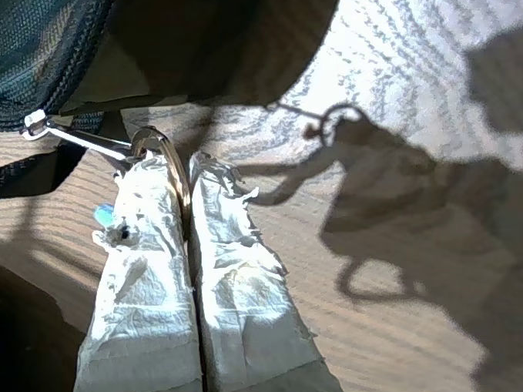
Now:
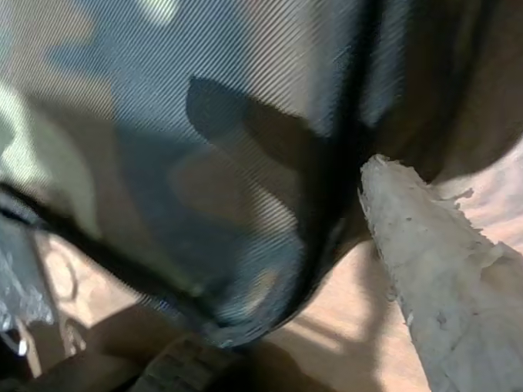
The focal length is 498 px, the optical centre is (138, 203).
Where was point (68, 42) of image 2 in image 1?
out of view
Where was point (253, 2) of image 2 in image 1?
out of view
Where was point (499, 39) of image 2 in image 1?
out of view
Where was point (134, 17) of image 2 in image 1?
out of view
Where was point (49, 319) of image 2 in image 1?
out of view
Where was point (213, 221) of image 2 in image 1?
out of view
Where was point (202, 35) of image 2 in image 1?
out of view
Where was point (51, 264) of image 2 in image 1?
out of view
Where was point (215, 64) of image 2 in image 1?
out of view
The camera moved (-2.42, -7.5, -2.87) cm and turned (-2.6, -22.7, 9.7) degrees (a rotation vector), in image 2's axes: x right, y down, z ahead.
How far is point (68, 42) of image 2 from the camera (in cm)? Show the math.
Match in image 1: out of view, so can't triangulate
Depth by eye ≈ 19.0 cm
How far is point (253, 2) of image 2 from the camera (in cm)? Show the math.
Match in image 1: out of view, so can't triangulate
Depth by eye ≈ 13.0 cm
